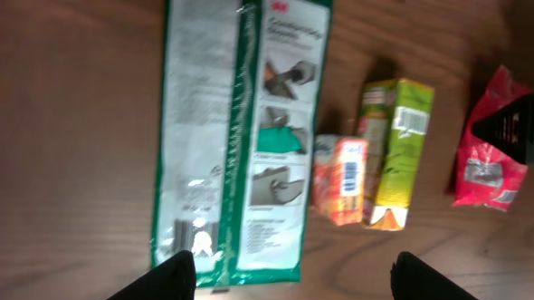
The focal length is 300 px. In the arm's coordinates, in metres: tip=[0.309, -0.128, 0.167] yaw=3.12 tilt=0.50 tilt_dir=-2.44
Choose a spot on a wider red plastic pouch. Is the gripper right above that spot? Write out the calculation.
Wider red plastic pouch: pixel (490, 172)
Where the gripper would land: (218, 179)
Error right in the image ≈ 0.311 m
Error up in the image ≈ -0.009 m, ignoring height (the point only appears above the landing spot because of the viewpoint)
Image right, in the arm's axes = (cos(yaw), sin(yaw)) = (cos(3.12), sin(3.12)) = (-1.000, 0.022)
Image up, in the arm's axes = (-sin(yaw), cos(yaw)) = (-0.022, -1.000)
Move = error right × image right + error up × image up = 0.311 × (-1.000, 0.022) + (-0.009) × (-0.022, -1.000) = (-0.311, 0.016) m
Goal = tip + move = (0.309, -0.128) + (-0.311, 0.016) = (-0.002, -0.112) m
Distance to move = √((-0.311)² + 0.016²) = 0.311 m
Lined up (within 0.02 m)? 0.311 ≥ 0.02, so no
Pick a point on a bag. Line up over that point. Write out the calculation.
Bag: pixel (246, 44)
Where the gripper would land: (218, 179)
Error right in the image ≈ 0.026 m
Error up in the image ≈ 0.110 m
Image right, in the arm's axes = (cos(yaw), sin(yaw)) = (cos(3.12), sin(3.12)) = (-1.000, 0.022)
Image up, in the arm's axes = (-sin(yaw), cos(yaw)) = (-0.022, -1.000)
Move = error right × image right + error up × image up = 0.026 × (-1.000, 0.022) + 0.110 × (-0.022, -1.000) = (-0.028, -0.109) m
Goal = tip + move = (0.309, -0.128) + (-0.028, -0.109) = (0.281, -0.237) m
Distance to move = √((-0.028)² + (-0.109)²) = 0.113 m
Lined up before moving (within 0.02 m)? 0.113 ≥ 0.02, so no
